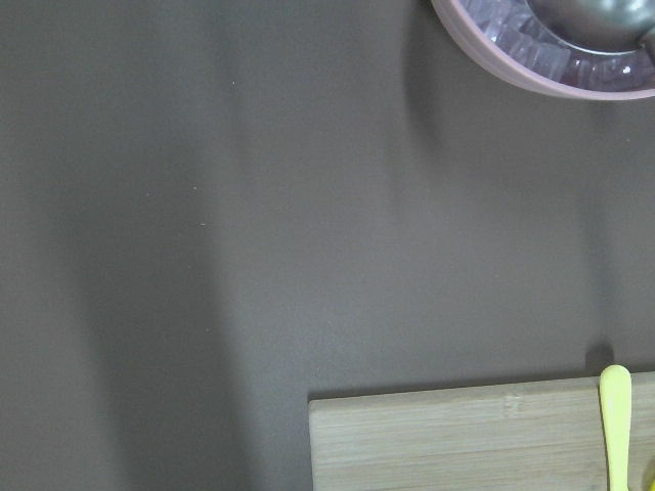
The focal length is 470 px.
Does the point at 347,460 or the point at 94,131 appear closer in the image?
the point at 94,131

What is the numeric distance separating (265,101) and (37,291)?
0.20 m

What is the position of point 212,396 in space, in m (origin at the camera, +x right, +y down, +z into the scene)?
(-0.084, 0.110, 0.340)

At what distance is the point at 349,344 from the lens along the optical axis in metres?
0.34

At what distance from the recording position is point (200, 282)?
33.0 cm

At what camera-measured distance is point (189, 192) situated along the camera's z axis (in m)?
0.32

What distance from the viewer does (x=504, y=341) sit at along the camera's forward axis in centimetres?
34.5

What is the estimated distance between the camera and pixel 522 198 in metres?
0.33

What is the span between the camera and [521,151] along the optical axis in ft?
1.08

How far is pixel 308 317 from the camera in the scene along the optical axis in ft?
1.10

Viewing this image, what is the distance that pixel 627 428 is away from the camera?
1.127ft

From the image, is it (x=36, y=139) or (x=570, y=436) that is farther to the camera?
(x=570, y=436)

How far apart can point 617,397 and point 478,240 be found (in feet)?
0.50

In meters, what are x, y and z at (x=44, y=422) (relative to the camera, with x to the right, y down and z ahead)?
(-0.203, 0.128, 0.336)

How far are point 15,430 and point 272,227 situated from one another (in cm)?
23.4

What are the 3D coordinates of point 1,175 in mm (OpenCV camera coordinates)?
(-219, -46, 315)

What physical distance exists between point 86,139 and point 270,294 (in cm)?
16.1

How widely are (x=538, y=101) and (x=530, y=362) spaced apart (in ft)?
0.61

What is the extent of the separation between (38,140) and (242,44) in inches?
5.89

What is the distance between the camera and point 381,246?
333 mm
